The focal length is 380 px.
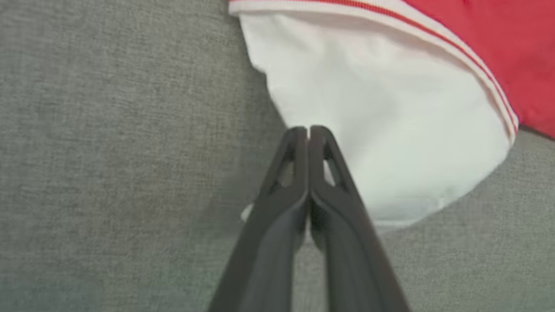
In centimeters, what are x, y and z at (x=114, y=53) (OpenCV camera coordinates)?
(-5.2, -3.3, 11.9)

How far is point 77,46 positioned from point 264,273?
9.3 centimetres

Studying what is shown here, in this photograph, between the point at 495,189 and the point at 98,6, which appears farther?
the point at 495,189

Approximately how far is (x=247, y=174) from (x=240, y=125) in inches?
0.70

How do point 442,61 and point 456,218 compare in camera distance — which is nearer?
point 442,61

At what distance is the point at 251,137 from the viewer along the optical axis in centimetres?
13.7

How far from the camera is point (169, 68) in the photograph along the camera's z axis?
0.125 metres

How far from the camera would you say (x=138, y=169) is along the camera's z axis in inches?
4.83

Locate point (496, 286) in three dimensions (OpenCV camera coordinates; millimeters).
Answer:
(116, 69, 201)

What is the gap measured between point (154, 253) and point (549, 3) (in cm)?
26.8

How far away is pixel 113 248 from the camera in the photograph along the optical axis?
122 mm

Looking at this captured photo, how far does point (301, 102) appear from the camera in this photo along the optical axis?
5.28 inches

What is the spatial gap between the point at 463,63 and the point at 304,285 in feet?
0.359

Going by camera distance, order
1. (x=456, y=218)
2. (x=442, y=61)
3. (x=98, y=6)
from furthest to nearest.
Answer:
(x=456, y=218) > (x=442, y=61) > (x=98, y=6)

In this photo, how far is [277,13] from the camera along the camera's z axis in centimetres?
13.5

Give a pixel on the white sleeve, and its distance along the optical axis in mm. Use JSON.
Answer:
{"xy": [388, 99], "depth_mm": 136}

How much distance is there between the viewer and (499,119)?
156 mm

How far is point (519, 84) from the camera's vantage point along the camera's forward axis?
19.8 cm
